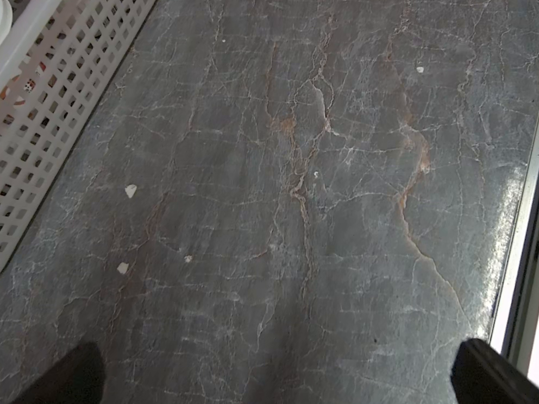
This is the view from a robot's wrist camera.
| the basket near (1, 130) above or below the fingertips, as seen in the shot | above |
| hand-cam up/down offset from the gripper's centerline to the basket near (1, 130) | 11 mm up |
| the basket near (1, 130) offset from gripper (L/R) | 144 mm left |
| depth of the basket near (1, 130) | 190 mm |
